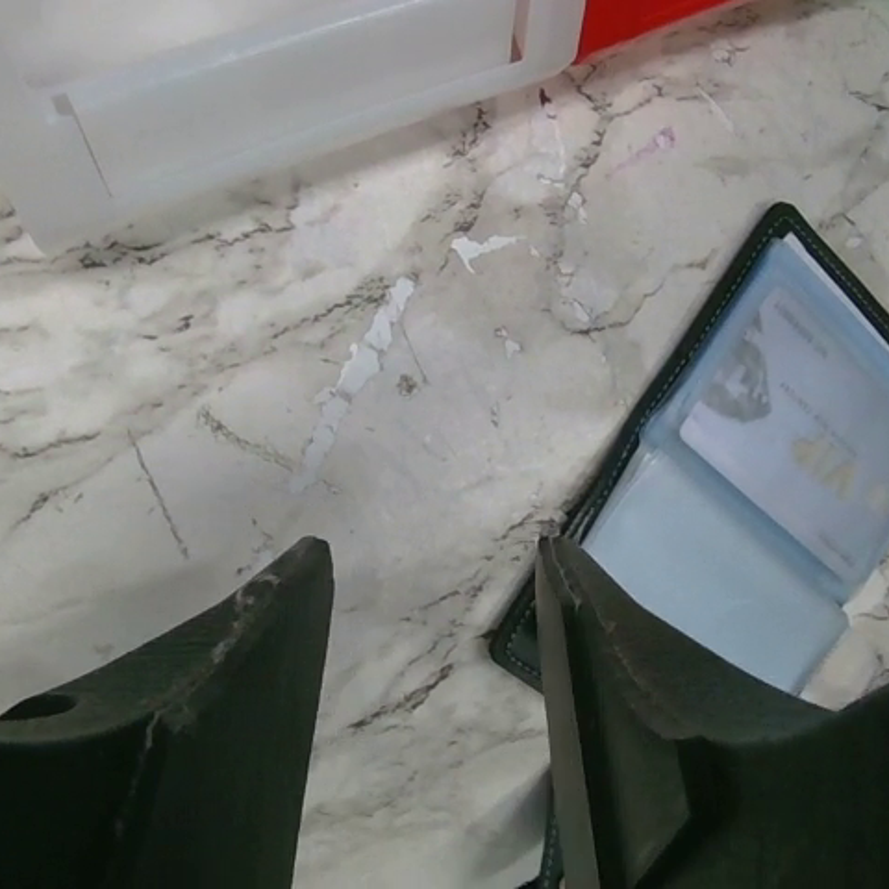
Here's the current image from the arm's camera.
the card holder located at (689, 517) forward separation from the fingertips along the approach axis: 5.2 cm
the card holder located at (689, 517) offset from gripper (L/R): Right: 6.9 cm
